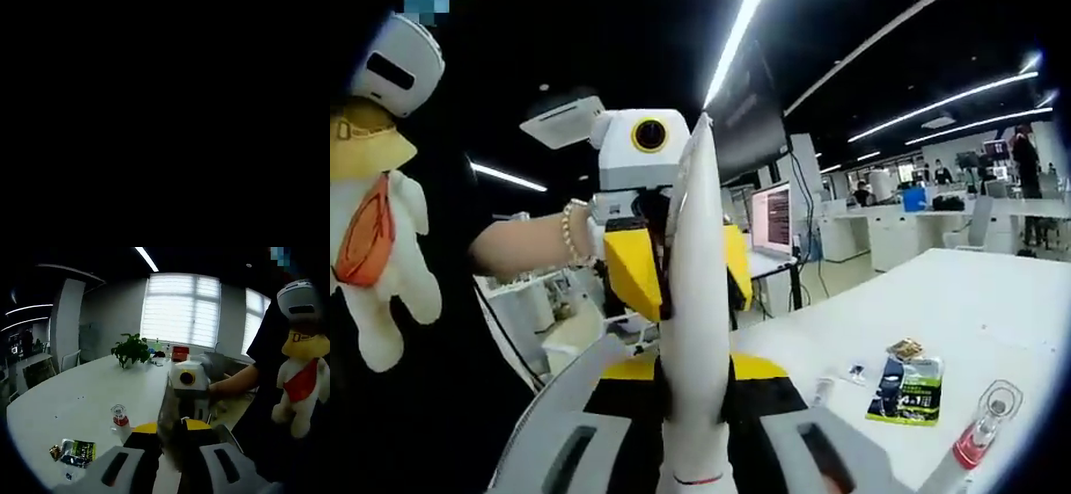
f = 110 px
**Can you tell me which is farther away, the potted plant located at (131,349) or the white table located at (77,396)?**
The potted plant

**What's the camera depth reading for pixel (115,323)?**
2.44 meters

**Between the white table located at (77,396) and the potted plant located at (131,349), what's the distance?**
0.61 meters

**What's the z-distance of pixel (87,420) from the camera?**
0.35 meters

